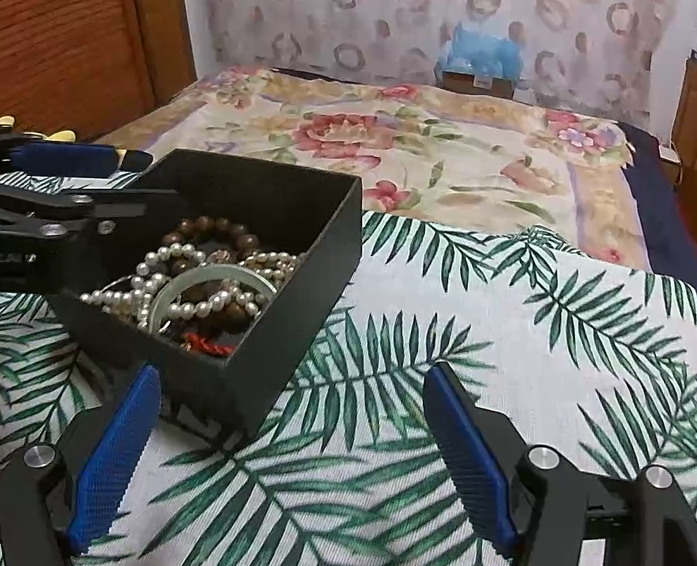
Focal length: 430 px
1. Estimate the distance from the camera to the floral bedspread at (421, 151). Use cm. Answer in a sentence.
Looking through the camera, the floral bedspread at (421, 151) is about 97.9 centimeters away.
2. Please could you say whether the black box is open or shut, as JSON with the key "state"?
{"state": "open"}
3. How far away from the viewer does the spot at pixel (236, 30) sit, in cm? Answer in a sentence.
The depth of the spot at pixel (236, 30) is 193.8 centimeters.
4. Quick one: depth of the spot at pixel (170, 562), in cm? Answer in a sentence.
The depth of the spot at pixel (170, 562) is 13.4 centimeters.
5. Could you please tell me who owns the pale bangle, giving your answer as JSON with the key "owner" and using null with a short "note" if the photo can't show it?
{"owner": null, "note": "The photo can't show who owns the bangle."}
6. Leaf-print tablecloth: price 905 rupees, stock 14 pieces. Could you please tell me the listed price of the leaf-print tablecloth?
905 rupees
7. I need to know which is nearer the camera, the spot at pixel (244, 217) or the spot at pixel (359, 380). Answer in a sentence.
Checking the spot at pixel (244, 217) against the spot at pixel (359, 380), the one with less depth is the spot at pixel (359, 380).
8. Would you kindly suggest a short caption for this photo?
Beaded jewellery in a black box
